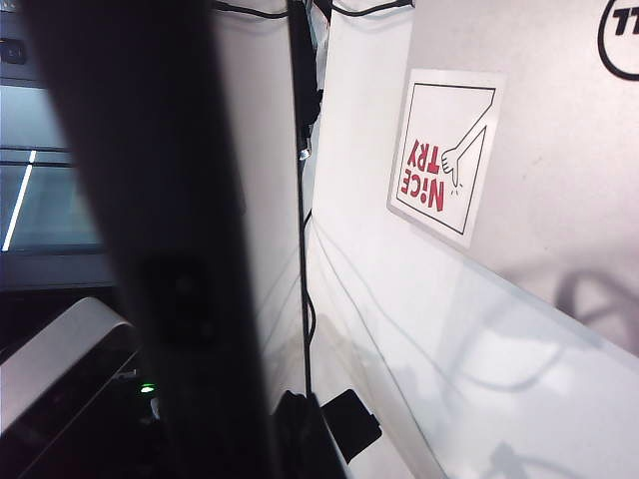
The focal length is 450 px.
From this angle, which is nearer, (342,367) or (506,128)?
(506,128)

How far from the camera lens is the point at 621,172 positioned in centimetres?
16.6

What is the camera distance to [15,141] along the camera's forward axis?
10.184 ft

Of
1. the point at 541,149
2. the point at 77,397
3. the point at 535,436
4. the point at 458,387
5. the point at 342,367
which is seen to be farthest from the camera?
the point at 342,367

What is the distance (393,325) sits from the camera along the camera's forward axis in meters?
0.36

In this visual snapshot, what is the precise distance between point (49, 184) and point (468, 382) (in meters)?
3.65

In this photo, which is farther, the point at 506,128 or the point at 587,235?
the point at 506,128

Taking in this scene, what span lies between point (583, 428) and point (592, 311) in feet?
0.20

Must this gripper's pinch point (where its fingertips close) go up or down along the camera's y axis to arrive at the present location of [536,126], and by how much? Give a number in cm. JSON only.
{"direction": "up", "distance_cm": 8.6}

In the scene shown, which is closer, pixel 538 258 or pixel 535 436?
pixel 538 258

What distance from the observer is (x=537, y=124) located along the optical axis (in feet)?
0.66

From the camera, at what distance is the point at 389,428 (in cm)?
37.2

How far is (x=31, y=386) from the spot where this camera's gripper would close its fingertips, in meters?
0.10

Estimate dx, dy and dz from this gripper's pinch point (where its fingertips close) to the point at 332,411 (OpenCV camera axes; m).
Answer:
(0.017, 0.139, 0.366)

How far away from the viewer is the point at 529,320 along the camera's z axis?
0.23 m

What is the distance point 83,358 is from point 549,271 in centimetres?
18.8

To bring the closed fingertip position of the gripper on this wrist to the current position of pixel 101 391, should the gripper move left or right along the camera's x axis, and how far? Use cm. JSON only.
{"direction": "left", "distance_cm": 8.1}

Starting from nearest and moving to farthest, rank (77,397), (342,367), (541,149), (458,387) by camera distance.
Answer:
(77,397)
(541,149)
(458,387)
(342,367)

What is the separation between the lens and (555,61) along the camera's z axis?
19.1cm

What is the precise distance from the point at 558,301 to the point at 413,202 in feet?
0.40

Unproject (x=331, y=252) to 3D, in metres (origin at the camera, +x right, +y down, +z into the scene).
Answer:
(0.007, 0.016, 0.481)

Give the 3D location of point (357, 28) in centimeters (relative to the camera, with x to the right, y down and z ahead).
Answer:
(2.9, -18.8, 40.9)

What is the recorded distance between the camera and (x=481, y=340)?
0.27 metres

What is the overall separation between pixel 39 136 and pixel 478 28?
3.62 metres

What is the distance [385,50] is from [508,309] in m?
0.23

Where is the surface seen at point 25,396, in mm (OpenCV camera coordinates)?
(-97, 51, 147)

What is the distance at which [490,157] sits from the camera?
0.749ft
